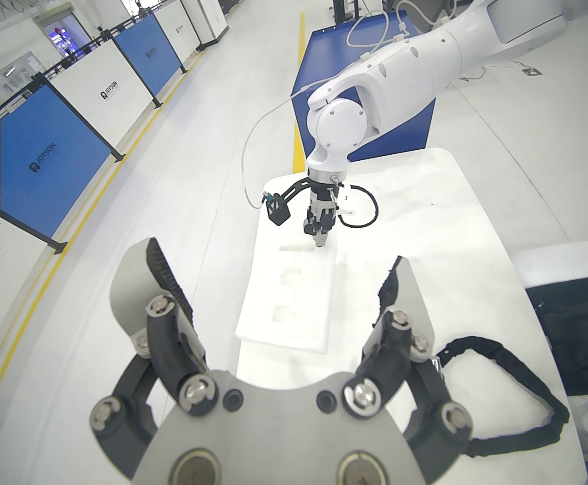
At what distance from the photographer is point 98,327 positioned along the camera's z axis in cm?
145.7

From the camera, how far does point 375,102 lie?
12.49 inches

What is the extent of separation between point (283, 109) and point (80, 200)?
2560 millimetres

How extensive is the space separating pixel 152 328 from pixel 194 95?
4240 mm

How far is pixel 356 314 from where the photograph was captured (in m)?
0.475

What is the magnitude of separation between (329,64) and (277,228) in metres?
0.600

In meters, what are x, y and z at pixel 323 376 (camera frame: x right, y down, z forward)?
(0.085, 0.259, 0.429)

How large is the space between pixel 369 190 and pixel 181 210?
1667 mm

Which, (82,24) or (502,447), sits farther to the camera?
(82,24)

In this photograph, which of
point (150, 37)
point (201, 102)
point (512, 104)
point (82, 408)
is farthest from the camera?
point (150, 37)

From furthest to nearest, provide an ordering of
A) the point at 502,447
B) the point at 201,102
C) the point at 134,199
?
the point at 201,102 → the point at 134,199 → the point at 502,447

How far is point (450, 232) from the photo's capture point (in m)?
0.507

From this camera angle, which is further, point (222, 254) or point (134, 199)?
point (134, 199)

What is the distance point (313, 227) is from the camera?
47.3 centimetres

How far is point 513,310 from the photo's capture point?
388 mm

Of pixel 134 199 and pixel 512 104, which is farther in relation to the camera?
pixel 134 199

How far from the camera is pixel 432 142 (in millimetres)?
1468

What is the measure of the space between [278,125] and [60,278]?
2507 mm

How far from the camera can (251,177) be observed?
1836mm

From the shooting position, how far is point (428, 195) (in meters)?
0.578

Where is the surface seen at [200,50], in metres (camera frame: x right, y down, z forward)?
(-1.852, -4.538, 4.826)

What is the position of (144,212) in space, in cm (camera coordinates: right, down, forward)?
(-128.7, -31.3, 203.1)

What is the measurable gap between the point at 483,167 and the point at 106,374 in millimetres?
2593
